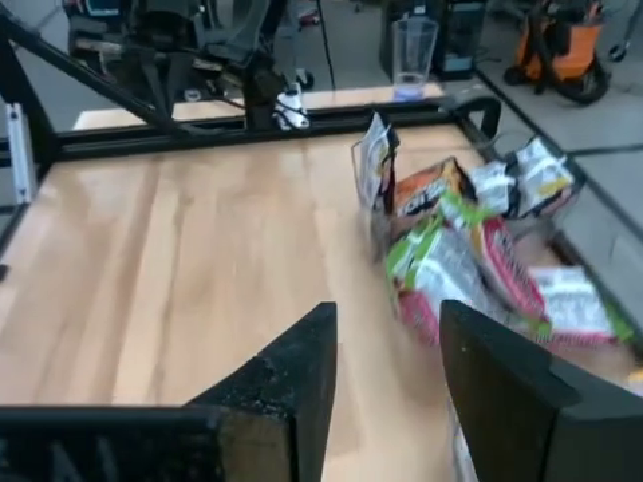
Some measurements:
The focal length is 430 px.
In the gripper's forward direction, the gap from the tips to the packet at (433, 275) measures twenty-four centimetres.
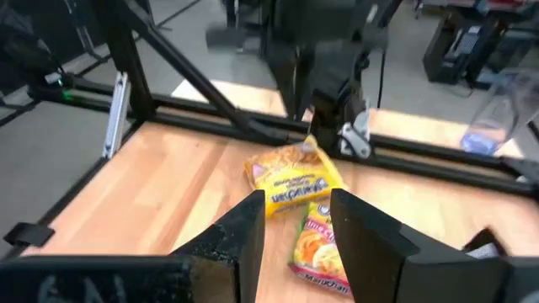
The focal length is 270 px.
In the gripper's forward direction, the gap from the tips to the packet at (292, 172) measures twenty-nine centimetres.
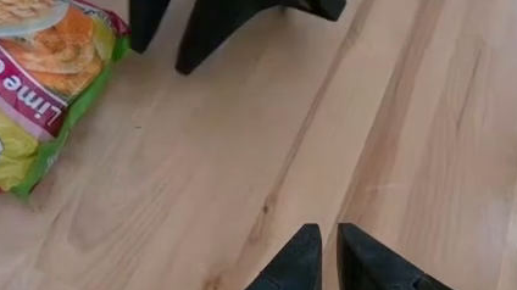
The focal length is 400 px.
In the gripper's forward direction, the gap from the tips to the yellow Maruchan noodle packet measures nine centimetres.
